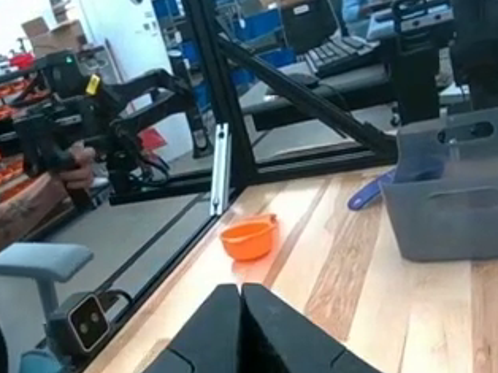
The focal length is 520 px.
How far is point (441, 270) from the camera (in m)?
0.451
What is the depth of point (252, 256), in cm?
57.9
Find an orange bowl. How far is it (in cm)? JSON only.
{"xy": [246, 237], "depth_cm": 56.8}
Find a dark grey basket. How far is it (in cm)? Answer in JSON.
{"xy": [473, 192], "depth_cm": 42.3}
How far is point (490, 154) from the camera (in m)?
0.502
